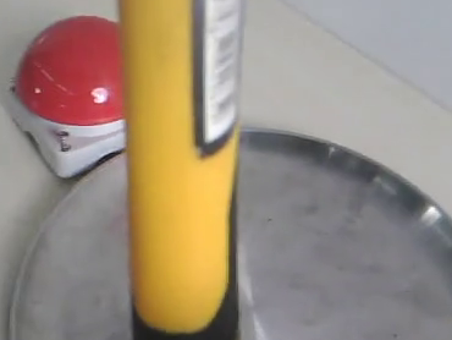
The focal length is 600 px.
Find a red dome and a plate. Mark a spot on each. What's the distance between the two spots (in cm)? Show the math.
Red dome: pixel (75, 70), depth: about 38.2 cm
Plate: pixel (362, 281), depth: about 36.6 cm
Offset in the image plane: about 22.0 cm
Depth offset = 38.2 - 36.6 = 1.6 cm
Straight-line distance = sqrt(offset in the image plane^2 + depth offset^2) = sqrt(22.0^2 + 1.6^2) = 22.1 cm
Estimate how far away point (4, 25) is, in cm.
51.9
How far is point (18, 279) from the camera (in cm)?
34.5
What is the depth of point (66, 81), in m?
0.381
